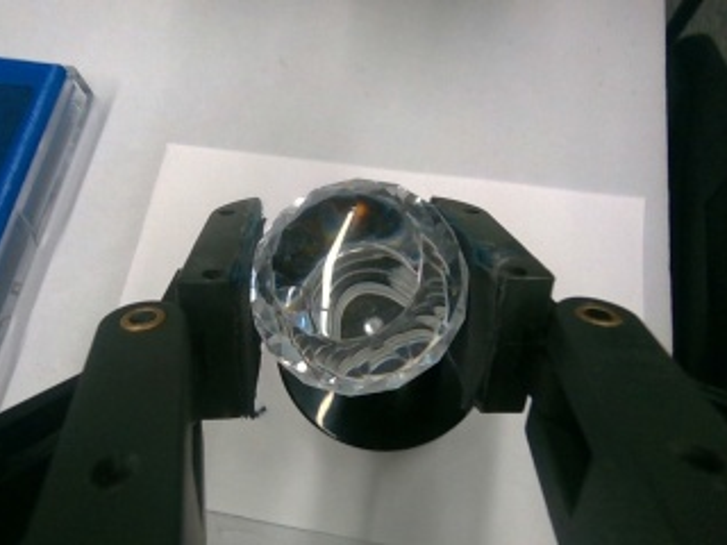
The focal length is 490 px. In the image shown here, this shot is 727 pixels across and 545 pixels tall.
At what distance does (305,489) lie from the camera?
12.8cm

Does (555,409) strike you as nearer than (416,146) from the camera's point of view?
Yes

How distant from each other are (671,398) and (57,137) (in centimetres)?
16.8

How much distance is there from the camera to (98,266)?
0.14 metres

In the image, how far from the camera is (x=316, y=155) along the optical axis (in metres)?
0.16

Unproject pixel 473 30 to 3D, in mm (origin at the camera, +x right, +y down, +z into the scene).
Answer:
(37, -83, 172)

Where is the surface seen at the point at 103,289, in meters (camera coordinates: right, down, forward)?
(-0.078, 0.005, 0.142)

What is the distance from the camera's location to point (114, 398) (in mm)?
59

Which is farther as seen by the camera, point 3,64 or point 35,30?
point 35,30

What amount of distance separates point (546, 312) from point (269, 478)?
85mm

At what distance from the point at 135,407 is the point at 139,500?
0.01 meters

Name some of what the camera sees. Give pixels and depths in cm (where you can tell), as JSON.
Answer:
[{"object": "white table cover", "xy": [407, 78], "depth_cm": 16.6}, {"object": "stamp", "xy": [360, 291]}]

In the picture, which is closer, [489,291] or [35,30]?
[489,291]

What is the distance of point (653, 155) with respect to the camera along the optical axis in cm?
15.8

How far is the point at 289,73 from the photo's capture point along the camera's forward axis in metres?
0.17

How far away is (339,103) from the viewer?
0.16 metres

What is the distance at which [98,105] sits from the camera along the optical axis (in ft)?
0.53

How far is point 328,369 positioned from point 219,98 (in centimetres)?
11.6
